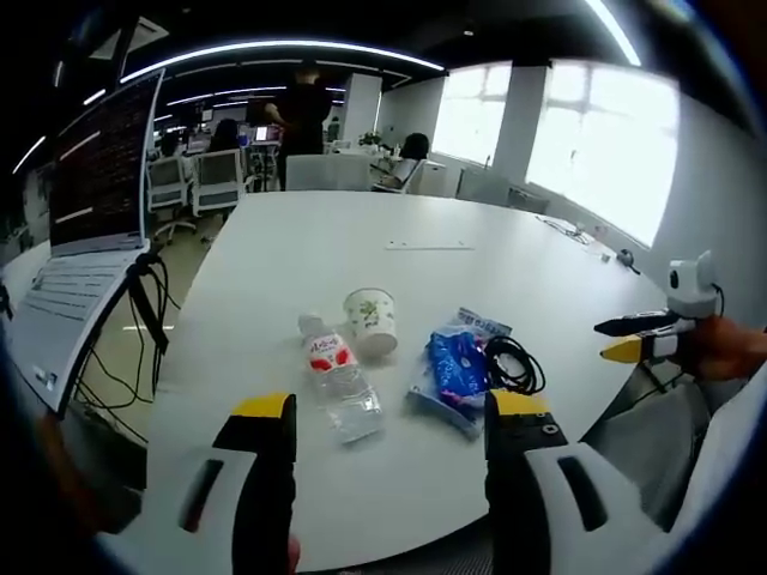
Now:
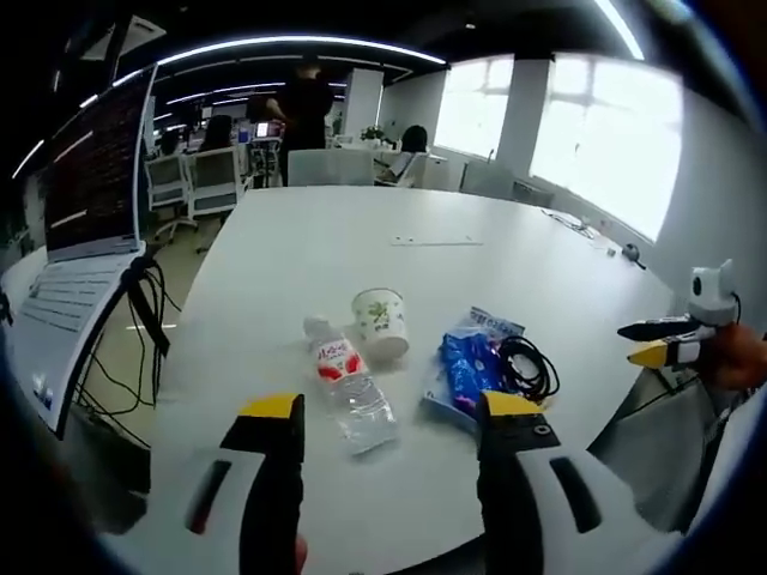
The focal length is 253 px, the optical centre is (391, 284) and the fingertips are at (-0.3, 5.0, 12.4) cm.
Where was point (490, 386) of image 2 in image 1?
[476, 382]
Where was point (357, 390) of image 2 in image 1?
[346, 381]
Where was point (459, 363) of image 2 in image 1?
[446, 360]
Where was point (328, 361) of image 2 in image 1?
[320, 353]
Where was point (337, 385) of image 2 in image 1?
[327, 376]
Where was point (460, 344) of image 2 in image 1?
[447, 342]
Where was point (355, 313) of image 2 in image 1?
[347, 311]
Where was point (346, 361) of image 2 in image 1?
[337, 353]
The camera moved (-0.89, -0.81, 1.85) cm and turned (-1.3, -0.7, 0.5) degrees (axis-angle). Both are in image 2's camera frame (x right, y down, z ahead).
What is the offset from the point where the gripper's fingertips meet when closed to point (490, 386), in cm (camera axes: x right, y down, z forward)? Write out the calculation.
Same point in image 1: (476, 382)
Lens distortion: too large to triangulate
Depth ≈ 28.4 cm
Right of the camera ≈ 12.6 cm
Down from the camera ≈ 12.8 cm
From the fingertips = (right, down, depth) − fingertips = (12.6, 12.8, 28.4) − (-0.3, 5.0, 12.4) = (12.9, 7.8, 16.0) cm
Is that point where the fingertips would close? no
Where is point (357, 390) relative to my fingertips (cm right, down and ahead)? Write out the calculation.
Same point in image 1: (346, 381)
Lens distortion: too large to triangulate
Depth ≈ 23.8 cm
Right of the camera ≈ -3.4 cm
Down from the camera ≈ 10.7 cm
From the fingertips = (right, down, depth) − fingertips = (-3.4, 10.7, 23.8) − (-0.3, 5.0, 12.4) = (-3.1, 5.7, 11.4) cm
Is that point where the fingertips would close? no
